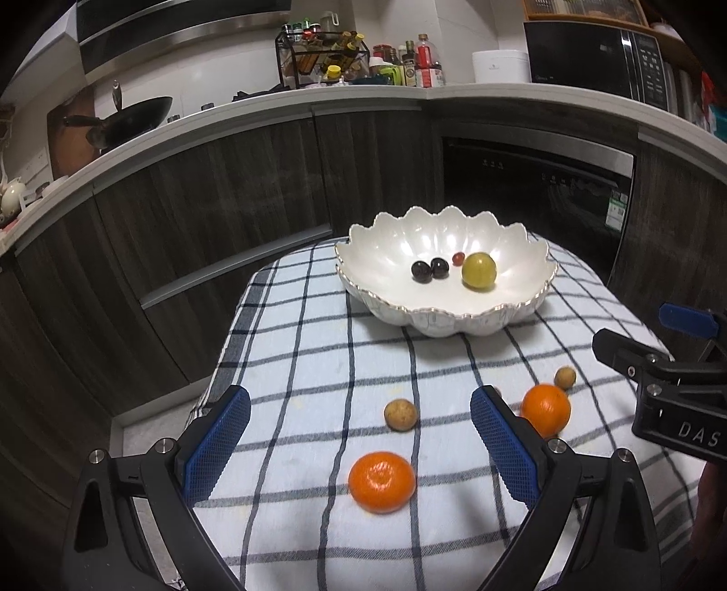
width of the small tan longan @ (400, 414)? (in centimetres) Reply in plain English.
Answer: The real width of the small tan longan @ (400, 414) is roughly 2.8 cm.
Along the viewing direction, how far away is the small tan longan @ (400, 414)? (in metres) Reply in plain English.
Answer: Along the camera's viewing axis, the small tan longan @ (400, 414) is 0.207 m out.
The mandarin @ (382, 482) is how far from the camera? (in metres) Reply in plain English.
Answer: The mandarin @ (382, 482) is at a depth of 0.151 m.
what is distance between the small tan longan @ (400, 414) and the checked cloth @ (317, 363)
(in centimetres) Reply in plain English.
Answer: In the real scene, the small tan longan @ (400, 414) and the checked cloth @ (317, 363) are separated by 11.2 cm, point to point.
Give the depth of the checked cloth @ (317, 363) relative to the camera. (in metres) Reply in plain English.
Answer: The checked cloth @ (317, 363) appears at a camera distance of 0.285 m.
